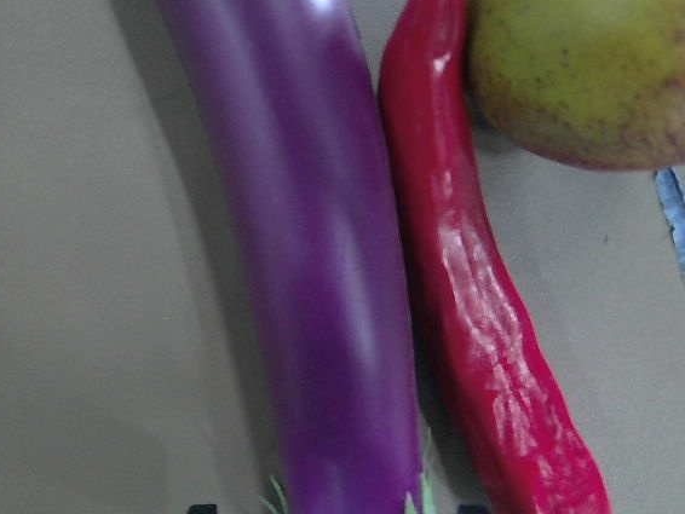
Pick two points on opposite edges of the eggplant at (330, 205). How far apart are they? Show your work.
Physical span ~ 3.9 cm
Edge pixels: (238, 231), (392, 189)
Span in pixels = sqrt((392 - 238)**2 + (231 - 189)**2) = 160 px
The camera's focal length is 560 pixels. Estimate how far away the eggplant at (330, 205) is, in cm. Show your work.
Depth = focal length * physical span / span in pixels = 560 * 3.9 / 160 = 13.7 cm
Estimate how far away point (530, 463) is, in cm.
15.2
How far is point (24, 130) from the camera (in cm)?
14.7
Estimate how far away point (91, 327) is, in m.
0.153
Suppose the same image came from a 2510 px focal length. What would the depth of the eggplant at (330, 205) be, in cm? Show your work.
Depth = focal length * physical span / span in pixels = 2510 * 3.9 / 160 = 61.2 cm
